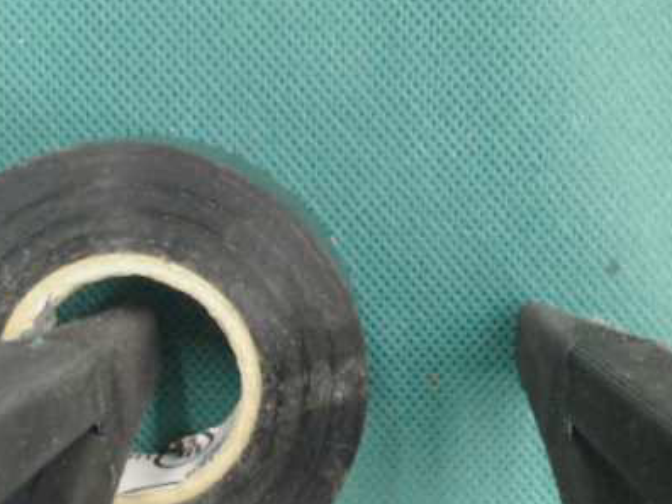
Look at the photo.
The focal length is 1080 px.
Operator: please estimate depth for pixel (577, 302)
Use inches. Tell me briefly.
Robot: Seen from the camera, pixel (577, 302) lies at a depth of 6.4 in.
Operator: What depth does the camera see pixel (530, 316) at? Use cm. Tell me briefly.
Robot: The depth of pixel (530, 316) is 15.7 cm.
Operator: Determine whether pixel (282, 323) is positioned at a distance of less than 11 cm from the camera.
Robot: no
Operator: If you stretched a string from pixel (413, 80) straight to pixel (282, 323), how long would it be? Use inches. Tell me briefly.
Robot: Between pixel (413, 80) and pixel (282, 323), the distance is 1.6 in.
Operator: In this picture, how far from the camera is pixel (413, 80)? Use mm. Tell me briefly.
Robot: Seen from the camera, pixel (413, 80) lies at a depth of 156 mm.
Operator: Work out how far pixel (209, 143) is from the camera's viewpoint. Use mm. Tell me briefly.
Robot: The depth of pixel (209, 143) is 157 mm.
